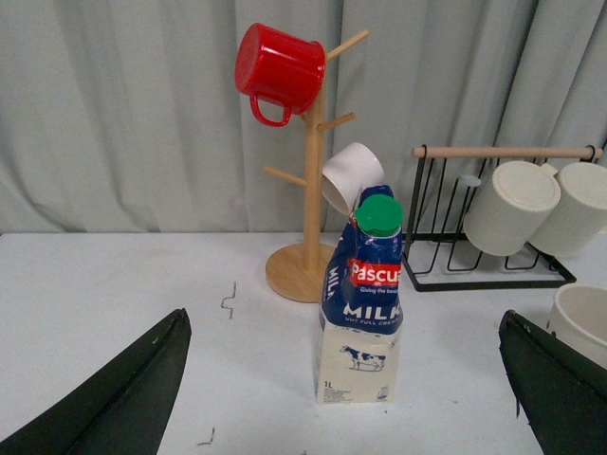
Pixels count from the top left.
> Which piece, left or right, would the green cap at pixel column 377, row 213 land in if the picture were sliced top to bottom at a point between the cup and the green cap at pixel column 377, row 213?
Right.
> If the green cap at pixel column 377, row 213 and the cup were packed into a tray keeping their left-to-right order from the photo, which end would the green cap at pixel column 377, row 213 go in, right or left?
Right.
> If the robot collected items in top-down order as shown in the photo, which of the green cap at pixel column 377, row 213 or the cup would be collected later?
The green cap.
